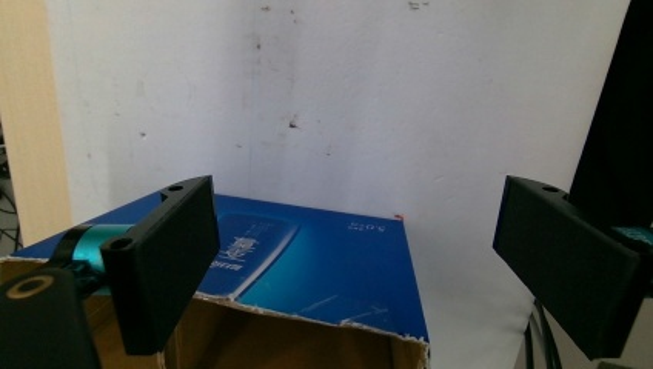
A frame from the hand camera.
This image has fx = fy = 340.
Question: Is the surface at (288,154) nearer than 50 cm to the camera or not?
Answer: yep

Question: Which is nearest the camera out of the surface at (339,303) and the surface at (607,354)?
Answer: the surface at (607,354)

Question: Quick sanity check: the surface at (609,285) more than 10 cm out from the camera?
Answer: nope

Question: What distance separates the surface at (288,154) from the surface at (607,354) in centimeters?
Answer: 27.8 cm

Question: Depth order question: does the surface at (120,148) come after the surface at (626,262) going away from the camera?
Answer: yep

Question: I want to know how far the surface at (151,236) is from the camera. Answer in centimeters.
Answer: 7.1 cm

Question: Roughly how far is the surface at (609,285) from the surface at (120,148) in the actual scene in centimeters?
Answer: 38.8 cm

